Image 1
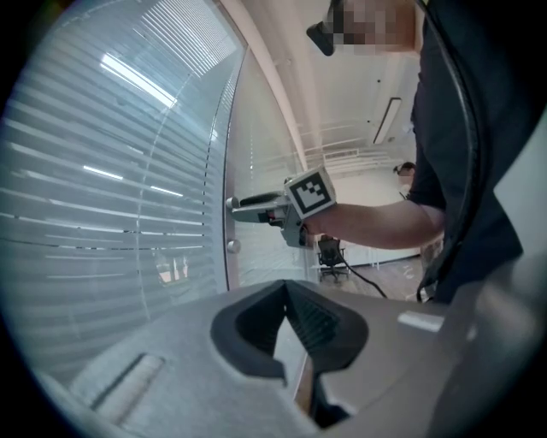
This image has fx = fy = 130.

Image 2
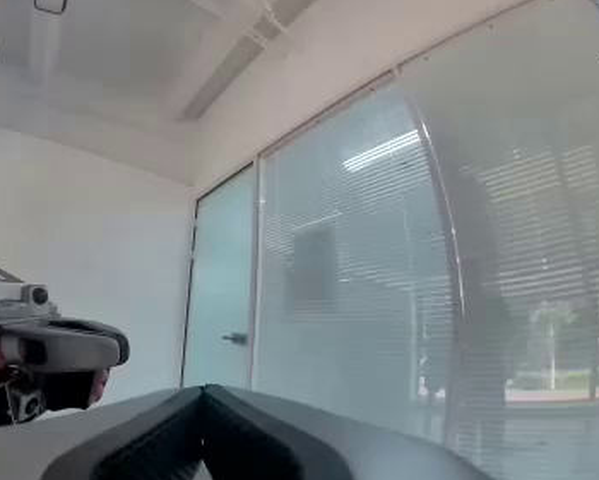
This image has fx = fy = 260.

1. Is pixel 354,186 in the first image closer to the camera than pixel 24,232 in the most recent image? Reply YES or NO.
NO
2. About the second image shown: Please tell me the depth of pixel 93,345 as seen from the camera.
12.6 cm
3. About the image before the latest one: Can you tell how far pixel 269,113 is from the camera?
72.4 cm
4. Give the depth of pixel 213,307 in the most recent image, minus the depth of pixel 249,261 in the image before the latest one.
134.4 cm
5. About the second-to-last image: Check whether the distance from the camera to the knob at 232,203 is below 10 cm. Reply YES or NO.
NO
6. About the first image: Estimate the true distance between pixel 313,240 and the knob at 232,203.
19.7 cm
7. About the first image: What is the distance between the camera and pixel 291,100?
176.0 cm
